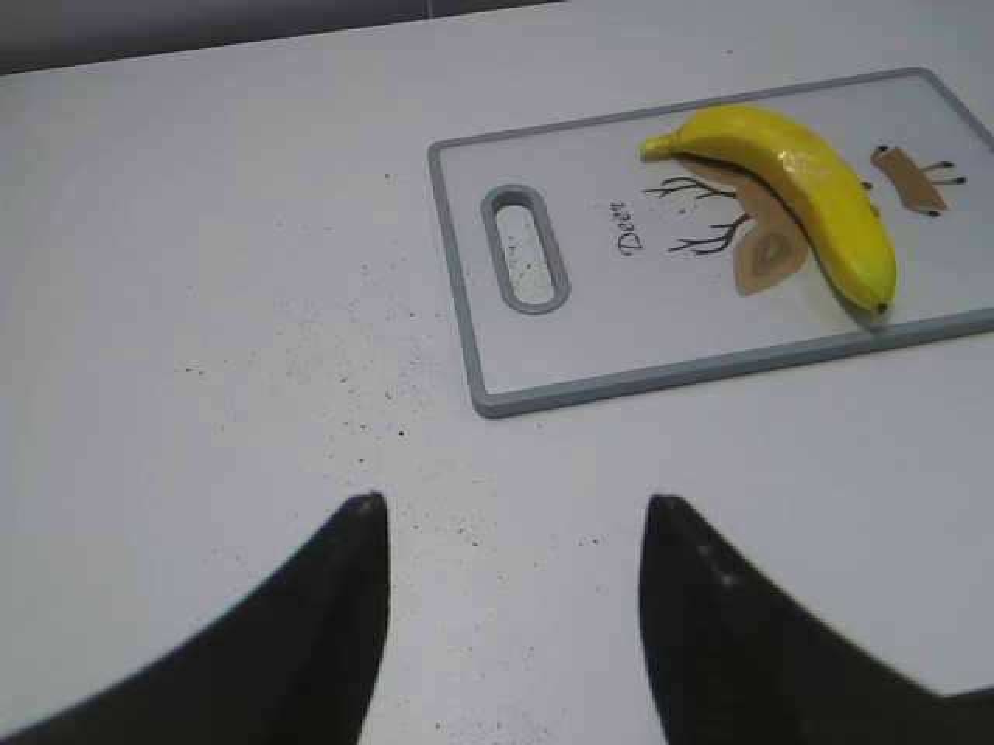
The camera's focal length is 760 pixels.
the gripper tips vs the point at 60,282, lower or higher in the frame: Lower.
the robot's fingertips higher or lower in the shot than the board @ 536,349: Lower.
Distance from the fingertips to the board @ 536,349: 30 cm.
